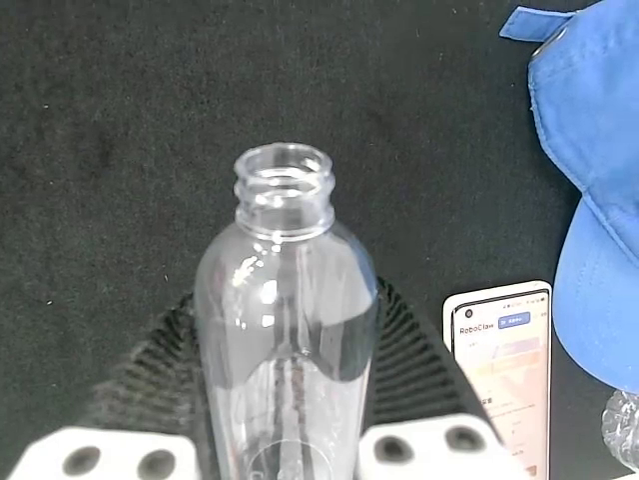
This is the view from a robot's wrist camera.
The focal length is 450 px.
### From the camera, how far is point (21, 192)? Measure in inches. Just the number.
7.4

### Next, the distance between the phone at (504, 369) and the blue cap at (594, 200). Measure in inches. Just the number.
4.2

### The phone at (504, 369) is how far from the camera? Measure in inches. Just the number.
10.3

